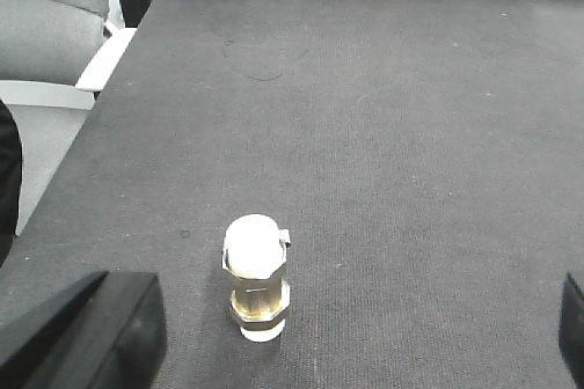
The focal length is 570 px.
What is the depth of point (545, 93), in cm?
68.0
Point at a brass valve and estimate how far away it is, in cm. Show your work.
Position in the image: (253, 259)
Edge pixels: (230, 277), (284, 277)
Size in the image = 284 − 230 = 54 px
Physical size ≈ 3.5 cm
Depth = focal length × physical size / size in the image = 570 × 3.5 / 54 = 36.9 cm
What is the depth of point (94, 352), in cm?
8.6
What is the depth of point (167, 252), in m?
0.458
